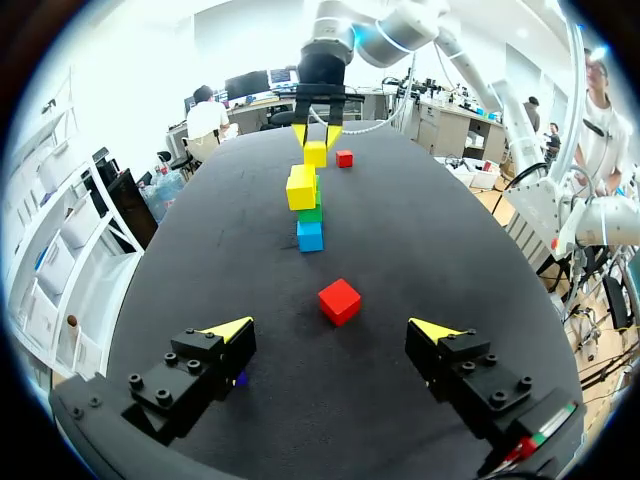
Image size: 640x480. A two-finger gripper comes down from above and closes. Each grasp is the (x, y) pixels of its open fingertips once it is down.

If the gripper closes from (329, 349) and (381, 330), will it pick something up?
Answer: No

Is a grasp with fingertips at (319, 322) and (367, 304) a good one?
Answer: Yes

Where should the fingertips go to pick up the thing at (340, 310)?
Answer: [[310, 323], [360, 285]]

